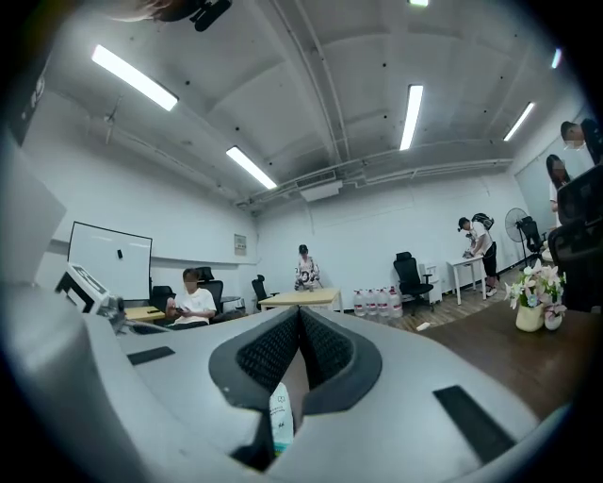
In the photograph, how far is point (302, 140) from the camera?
253.4cm

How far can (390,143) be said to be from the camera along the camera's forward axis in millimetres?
2733

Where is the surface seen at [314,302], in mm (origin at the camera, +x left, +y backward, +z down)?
(-149, -1557, 733)

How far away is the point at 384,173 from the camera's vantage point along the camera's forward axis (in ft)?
10.222

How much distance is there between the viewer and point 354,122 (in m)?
2.237

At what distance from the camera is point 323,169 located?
2.668 meters

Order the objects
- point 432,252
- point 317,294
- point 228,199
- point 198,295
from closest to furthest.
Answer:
1. point 198,295
2. point 317,294
3. point 432,252
4. point 228,199

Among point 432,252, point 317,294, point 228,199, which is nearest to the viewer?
point 317,294

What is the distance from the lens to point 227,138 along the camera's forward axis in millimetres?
1967

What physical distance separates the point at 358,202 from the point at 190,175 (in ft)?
12.905

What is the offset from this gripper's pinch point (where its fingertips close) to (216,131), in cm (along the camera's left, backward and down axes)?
(134.1, -164.1, -175.1)

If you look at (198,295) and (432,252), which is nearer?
(198,295)

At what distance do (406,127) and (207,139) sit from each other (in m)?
3.303

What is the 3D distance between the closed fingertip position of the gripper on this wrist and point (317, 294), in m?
2.003

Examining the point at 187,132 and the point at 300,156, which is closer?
the point at 187,132

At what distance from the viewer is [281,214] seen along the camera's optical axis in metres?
4.222

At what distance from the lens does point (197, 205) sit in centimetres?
265.3

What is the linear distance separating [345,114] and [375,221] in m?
2.370

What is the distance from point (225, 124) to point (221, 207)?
197.4cm

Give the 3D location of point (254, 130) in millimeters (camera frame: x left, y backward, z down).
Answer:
(837, -2149, -1949)

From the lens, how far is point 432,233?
258.6 cm

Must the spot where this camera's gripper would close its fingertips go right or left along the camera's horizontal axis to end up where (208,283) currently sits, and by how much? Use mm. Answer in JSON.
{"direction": "left", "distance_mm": 1171}

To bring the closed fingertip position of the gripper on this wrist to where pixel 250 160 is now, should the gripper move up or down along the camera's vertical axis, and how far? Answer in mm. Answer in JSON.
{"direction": "up", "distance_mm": 1316}

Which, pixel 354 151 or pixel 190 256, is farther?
pixel 354 151

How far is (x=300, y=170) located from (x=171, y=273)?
3541mm

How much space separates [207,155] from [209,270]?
2273mm

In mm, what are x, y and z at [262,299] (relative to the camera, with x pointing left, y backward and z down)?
(960, -3304, 1504)
